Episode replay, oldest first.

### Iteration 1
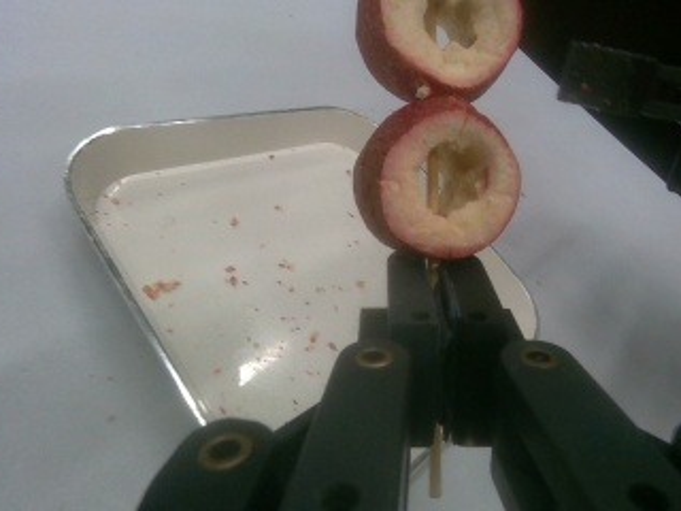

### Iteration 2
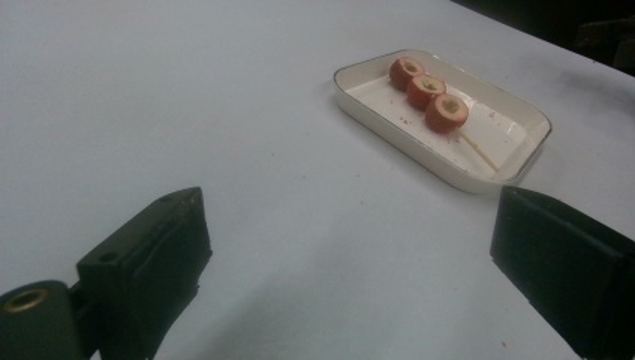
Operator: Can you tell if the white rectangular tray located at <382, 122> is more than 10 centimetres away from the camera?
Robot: Yes
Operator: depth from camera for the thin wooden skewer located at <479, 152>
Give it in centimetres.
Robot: Approximately 24.2 centimetres
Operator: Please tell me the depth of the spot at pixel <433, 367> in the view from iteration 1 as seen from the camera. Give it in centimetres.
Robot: Approximately 7.5 centimetres
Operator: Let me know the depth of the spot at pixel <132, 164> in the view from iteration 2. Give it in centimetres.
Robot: Approximately 17.3 centimetres
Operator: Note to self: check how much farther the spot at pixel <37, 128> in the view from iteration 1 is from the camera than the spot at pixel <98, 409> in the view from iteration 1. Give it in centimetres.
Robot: Approximately 4.9 centimetres
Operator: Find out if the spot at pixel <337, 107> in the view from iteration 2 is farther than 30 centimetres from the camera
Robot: No
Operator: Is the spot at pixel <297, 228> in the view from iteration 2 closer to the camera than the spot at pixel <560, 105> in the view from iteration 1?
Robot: Yes
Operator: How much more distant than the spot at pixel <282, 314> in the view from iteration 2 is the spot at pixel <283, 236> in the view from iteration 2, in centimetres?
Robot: Approximately 2.7 centimetres
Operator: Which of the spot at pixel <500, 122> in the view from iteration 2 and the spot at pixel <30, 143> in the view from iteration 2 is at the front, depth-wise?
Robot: The spot at pixel <30, 143> in the view from iteration 2
